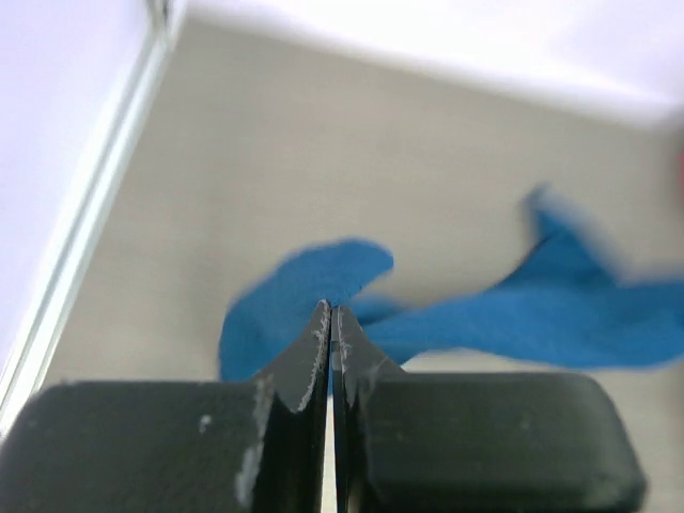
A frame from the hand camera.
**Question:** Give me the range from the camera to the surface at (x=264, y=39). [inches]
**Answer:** The camera is 26.5 inches from the surface at (x=264, y=39).

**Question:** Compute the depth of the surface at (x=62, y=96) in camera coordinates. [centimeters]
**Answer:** It's about 48.8 centimeters away.

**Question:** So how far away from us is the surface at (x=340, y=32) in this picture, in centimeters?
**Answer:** Estimated at 66.2 centimeters.

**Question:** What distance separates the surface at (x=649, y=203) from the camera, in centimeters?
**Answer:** 68.7 centimeters.

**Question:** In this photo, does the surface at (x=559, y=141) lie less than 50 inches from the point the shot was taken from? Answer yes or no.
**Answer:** Yes.

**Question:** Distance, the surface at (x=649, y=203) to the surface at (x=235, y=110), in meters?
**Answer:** 0.681 meters

